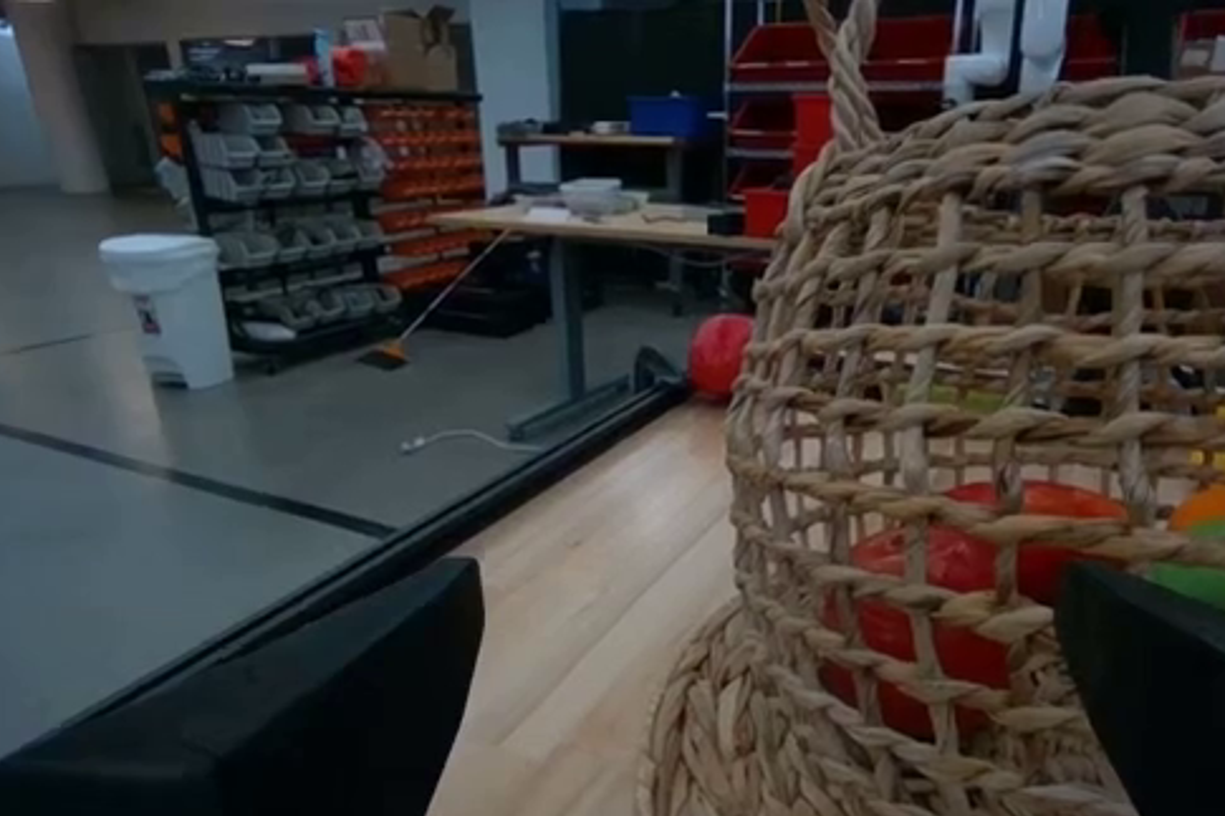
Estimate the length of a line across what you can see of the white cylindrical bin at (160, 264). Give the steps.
Physical size ≈ 51.3 cm
Edge pixels: (156, 237), (175, 379)
Apparent size = √((175 − 156)² + (379 − 237)²) = 143 px
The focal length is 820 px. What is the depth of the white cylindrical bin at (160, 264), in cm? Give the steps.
Distance from the camera = focal length × physical size ÷ apparent size = 820 × 51.3 ÷ 143 = 294.2 cm
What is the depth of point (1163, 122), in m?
0.162
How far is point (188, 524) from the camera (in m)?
2.139
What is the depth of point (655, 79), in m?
3.892
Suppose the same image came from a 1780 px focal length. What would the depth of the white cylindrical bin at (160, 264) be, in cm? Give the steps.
Distance from the camera = focal length × physical size ÷ apparent size = 1780 × 51.3 ÷ 143 = 638.6 cm
